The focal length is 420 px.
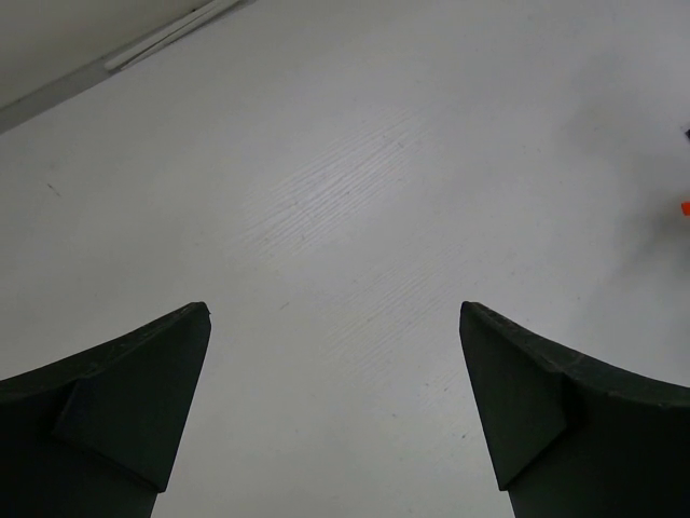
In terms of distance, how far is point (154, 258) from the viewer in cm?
37.9

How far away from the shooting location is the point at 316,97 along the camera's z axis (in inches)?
16.96

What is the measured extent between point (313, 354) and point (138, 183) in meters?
0.225

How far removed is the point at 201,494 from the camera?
35.9 cm

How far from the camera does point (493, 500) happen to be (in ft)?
1.339

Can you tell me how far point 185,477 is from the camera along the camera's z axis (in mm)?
359

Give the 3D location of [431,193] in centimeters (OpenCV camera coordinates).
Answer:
(8.7, -7.4, 44.0)

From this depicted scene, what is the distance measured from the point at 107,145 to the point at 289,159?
0.167 meters

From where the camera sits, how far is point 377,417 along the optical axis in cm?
39.7

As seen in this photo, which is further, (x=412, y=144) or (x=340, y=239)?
(x=412, y=144)

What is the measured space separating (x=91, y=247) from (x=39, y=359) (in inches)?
4.01

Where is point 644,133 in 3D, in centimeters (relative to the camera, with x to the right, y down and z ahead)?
(36.1, -16.0, 50.8)

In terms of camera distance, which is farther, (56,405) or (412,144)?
(412,144)

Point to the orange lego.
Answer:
(686,207)

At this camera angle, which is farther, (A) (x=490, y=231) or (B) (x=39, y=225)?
(A) (x=490, y=231)

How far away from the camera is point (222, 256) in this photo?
15.38 inches

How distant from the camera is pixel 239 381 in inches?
14.89

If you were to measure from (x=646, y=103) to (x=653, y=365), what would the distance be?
317 millimetres
